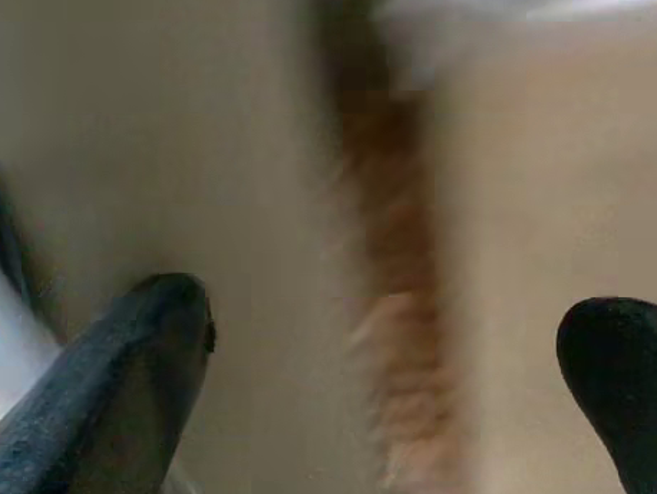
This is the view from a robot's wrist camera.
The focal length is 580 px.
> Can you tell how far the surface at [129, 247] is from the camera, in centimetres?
9.6 centimetres.
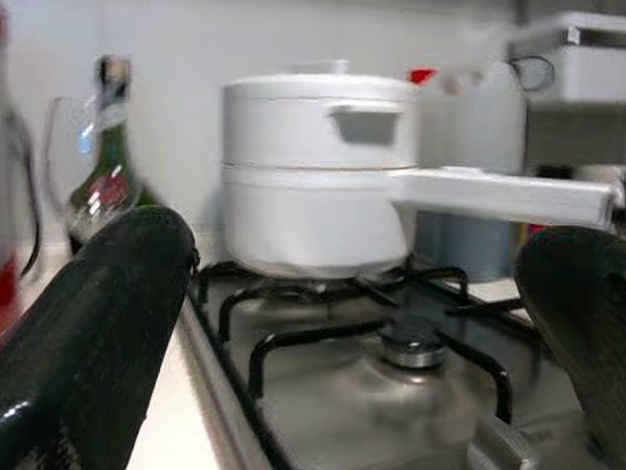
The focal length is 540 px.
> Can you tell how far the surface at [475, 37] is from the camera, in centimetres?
78.3 centimetres.
